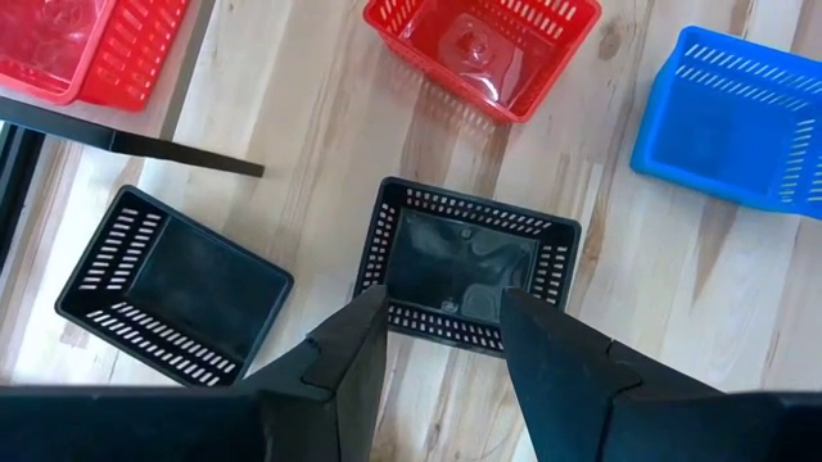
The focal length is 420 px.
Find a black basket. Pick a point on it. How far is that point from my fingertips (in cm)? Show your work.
Where the fingertips would meet: at (452, 307), depth ≈ 11.0 cm
Black basket: at (469, 262), depth ≈ 36.9 cm
Forward = object depth − fingertip depth = 36.9 − 11.0 = 25.9 cm
Right of the fingertips ≈ 3.9 cm
Down from the fingertips ≈ 0.5 cm
Straight-line distance = √(forward² + right² + down²) = √(25.9² + 3.9² + 0.5²) = 26.2 cm
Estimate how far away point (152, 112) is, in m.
0.227
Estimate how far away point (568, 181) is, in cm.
37.4
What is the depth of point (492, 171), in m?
0.375
